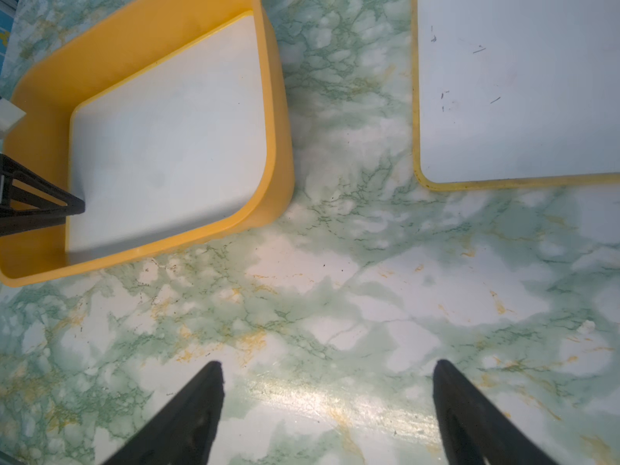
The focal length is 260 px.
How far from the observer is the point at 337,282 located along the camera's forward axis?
230 mm

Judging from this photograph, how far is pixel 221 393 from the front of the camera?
0.118 metres

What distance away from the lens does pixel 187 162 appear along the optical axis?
27.4 cm

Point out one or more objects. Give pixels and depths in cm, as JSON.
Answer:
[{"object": "storage box", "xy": [47, 100], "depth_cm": 34.0}]

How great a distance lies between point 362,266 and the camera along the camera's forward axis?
0.736ft

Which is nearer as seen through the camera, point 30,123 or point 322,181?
point 322,181

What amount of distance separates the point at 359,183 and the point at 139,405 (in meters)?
0.312

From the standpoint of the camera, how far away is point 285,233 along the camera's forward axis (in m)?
0.252

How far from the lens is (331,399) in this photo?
0.718 feet

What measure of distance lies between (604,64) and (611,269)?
14.2cm

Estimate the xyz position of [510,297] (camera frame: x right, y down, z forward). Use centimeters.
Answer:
(14.7, 4.5, 18.7)

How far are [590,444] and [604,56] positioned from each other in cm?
25.5

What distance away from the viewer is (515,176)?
19.5 cm

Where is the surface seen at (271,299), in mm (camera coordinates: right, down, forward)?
(-35, 59, 248)

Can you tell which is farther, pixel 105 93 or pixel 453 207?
pixel 105 93

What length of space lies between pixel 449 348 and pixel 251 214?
17.4 centimetres

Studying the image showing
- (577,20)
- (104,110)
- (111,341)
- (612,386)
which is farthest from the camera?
(104,110)

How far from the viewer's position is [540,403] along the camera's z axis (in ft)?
0.568
